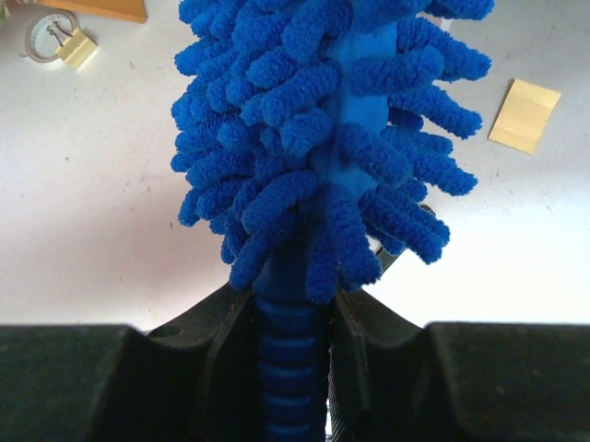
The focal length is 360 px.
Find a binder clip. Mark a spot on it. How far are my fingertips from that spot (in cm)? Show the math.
Where the fingertips would meet: at (290, 264), depth ~ 14.9 cm
Binder clip: at (66, 46), depth ~ 53.2 cm
Ahead = object depth - fingertip depth = 53.2 - 14.9 = 38.3 cm
Right of the fingertips ~ -33.8 cm
Down from the fingertips ~ -27.7 cm
Distance = sqrt(ahead**2 + right**2 + down**2) = sqrt(38.3**2 + (-33.8)**2 + (-27.7)**2) = 58.1 cm
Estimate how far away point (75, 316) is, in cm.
47.6
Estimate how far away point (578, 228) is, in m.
0.387
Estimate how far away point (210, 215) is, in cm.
10.4
